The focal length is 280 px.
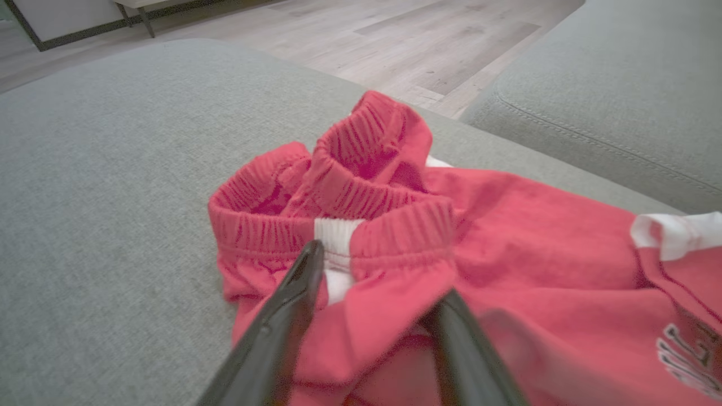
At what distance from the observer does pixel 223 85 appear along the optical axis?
0.256 metres

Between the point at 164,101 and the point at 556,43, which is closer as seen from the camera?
the point at 164,101

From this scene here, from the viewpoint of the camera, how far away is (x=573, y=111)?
30.7 centimetres

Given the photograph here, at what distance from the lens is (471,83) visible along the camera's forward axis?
3.552ft

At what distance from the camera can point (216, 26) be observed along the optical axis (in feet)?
4.964

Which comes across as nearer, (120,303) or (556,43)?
(120,303)

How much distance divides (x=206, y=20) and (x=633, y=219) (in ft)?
7.071

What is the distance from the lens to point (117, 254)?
0.133 meters

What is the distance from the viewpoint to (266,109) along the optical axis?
22.6 centimetres

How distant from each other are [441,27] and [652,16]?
1236 millimetres

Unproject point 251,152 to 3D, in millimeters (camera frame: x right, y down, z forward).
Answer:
(-74, -49, 186)

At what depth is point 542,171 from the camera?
19.1 cm

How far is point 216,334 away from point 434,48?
1545mm

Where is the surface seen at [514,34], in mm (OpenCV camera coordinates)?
(831, -1037, 1466)

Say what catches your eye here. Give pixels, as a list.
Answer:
- white printed lettering (686, 354)

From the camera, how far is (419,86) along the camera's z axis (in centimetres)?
106.1

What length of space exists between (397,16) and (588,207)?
6.370ft

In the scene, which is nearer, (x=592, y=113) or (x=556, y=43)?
(x=592, y=113)
